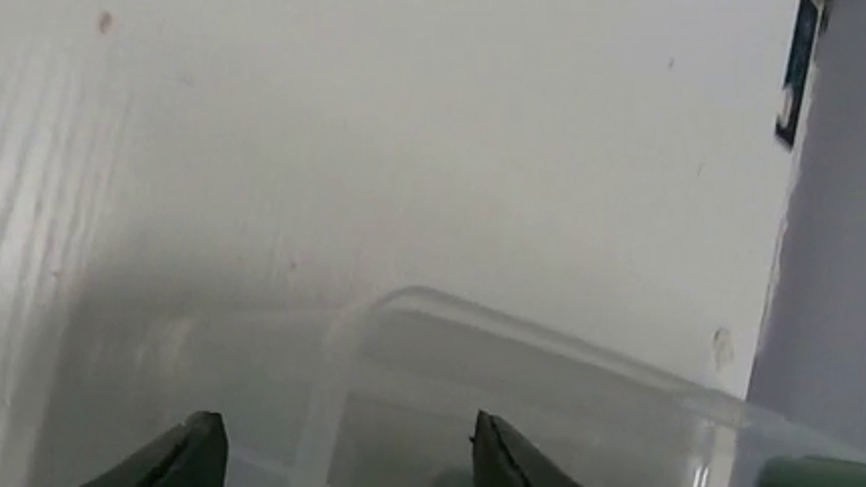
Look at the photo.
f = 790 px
how much distance between gripper fingers and the translucent lid seen at [580, 411]
~29.0 cm.
